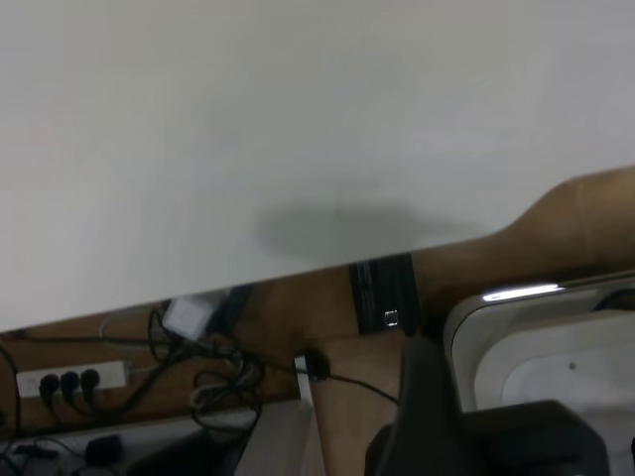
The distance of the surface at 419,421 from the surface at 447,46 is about 32.3 centimeters.
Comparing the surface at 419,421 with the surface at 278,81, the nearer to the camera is the surface at 419,421.
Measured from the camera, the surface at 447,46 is 37.2 centimeters away.
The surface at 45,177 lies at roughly 39.4 centimeters from the camera.
